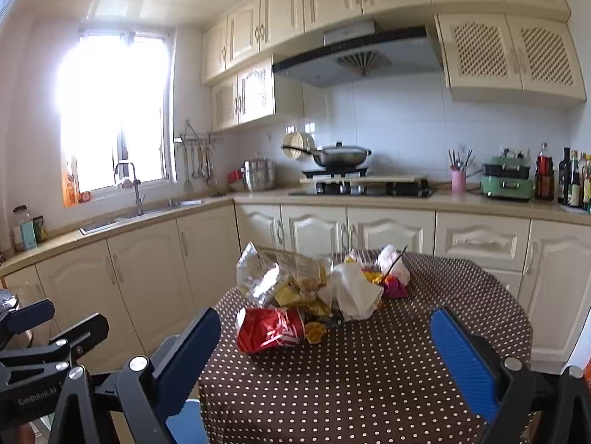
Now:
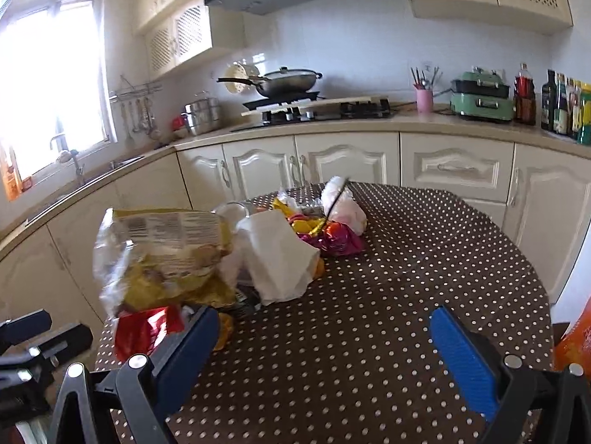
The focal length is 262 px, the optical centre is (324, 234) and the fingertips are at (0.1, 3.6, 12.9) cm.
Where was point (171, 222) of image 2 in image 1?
[290, 260]
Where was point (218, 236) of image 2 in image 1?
[318, 274]
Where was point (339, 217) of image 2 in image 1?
[393, 272]
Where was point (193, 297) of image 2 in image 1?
[306, 309]
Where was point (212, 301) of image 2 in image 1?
[317, 311]
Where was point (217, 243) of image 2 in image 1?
[317, 278]
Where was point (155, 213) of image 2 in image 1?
[280, 252]
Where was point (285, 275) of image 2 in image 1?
[362, 303]
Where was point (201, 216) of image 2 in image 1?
[307, 260]
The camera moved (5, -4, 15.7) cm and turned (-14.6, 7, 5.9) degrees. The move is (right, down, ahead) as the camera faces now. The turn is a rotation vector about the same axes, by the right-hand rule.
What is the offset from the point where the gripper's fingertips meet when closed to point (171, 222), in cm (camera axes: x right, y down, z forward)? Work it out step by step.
In image 1: (290, 260)
Lens distortion: too large to triangulate
Estimated depth ≈ 22.0 cm
Right of the camera ≈ -14.7 cm
Down from the camera ≈ -1.1 cm
Offset = (right, down, depth) - fingertips = (-14.7, -1.1, 22.0) - (0.1, 3.6, 12.9) = (-14.8, -4.7, 9.1) cm
Between the fingers? no
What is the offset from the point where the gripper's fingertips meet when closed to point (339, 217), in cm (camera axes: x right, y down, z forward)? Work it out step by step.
In image 1: (393, 272)
Lens distortion: too large to triangulate
Estimated depth ≈ 33.2 cm
Right of the camera = (x - centre x) × depth / focal length = (339 - 324) × 33.2 / 262 = 1.9 cm
Down from the camera = (y - centre y) × depth / focal length = (217 - 234) × 33.2 / 262 = -2.2 cm
Offset = (right, down, depth) - fingertips = (1.9, -2.2, 33.2) - (0.1, 3.6, 12.9) = (1.8, -5.8, 20.3) cm
Between the fingers? no
